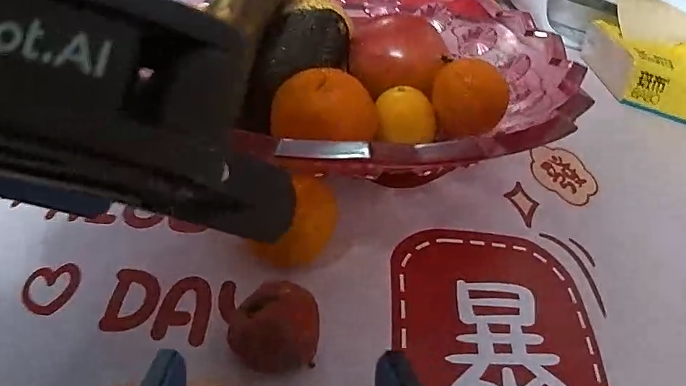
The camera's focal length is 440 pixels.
> Edge to edge, how wide is the small wrinkled dark-red fruit at (276, 336) in m? Leave out the unit.
0.031
